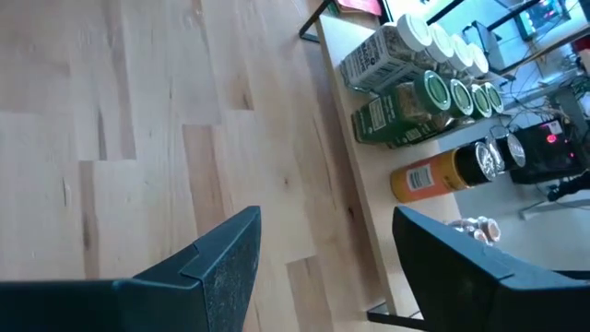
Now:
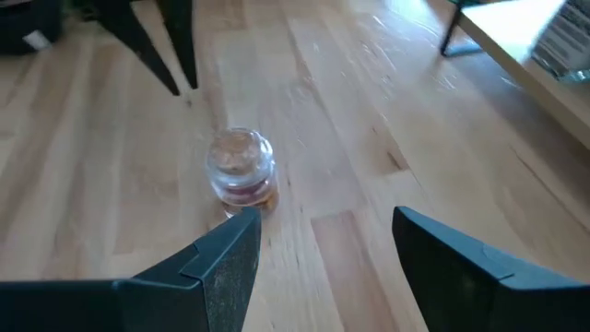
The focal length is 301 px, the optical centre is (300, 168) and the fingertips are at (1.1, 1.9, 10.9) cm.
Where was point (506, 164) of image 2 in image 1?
[307, 125]
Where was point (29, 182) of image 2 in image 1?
out of view
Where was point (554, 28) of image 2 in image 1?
[353, 56]
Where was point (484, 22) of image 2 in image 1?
[328, 31]
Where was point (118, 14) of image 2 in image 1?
out of view
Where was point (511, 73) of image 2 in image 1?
[328, 70]
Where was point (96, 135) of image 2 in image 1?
out of view
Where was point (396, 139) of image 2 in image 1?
[251, 89]
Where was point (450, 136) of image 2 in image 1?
[285, 99]
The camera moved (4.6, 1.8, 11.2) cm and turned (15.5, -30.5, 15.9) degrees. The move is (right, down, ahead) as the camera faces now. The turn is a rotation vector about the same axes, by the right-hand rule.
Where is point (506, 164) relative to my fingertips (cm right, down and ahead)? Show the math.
Match in image 1: (307, 125)
Lens distortion: small, but there's too little parallax to triangulate reliably
Estimated depth ~ 23.4 cm
Right of the camera ~ 16.2 cm
Down from the camera ~ -0.3 cm
Offset = (right, down, depth) - fingertips = (16.2, -0.3, 23.4) - (1.1, 1.9, 10.9) = (15.1, -2.2, 12.5) cm
Would the fingertips close on that exact spot? no
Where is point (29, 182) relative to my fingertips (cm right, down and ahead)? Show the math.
Match in image 1: out of view, so can't triangulate
Estimated depth ~ 22.6 cm
Right of the camera ~ -20.6 cm
Down from the camera ~ 1.1 cm
Offset = (right, down, depth) - fingertips = (-20.6, 1.1, 22.6) - (1.1, 1.9, 10.9) = (-21.7, -0.8, 11.7) cm
Would the fingertips close on that exact spot? no
